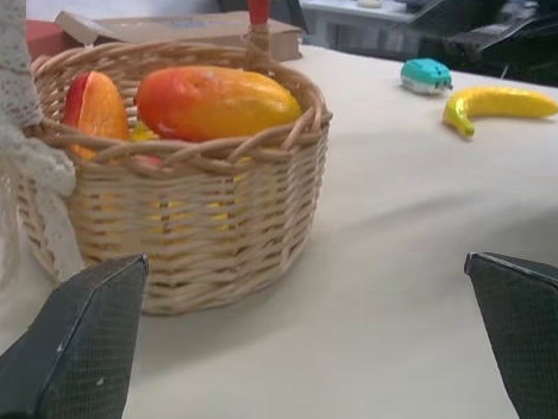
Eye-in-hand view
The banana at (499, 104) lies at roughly 583 millimetres from the camera.
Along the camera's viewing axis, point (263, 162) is 223 millimetres out.
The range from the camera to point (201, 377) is 217 millimetres.
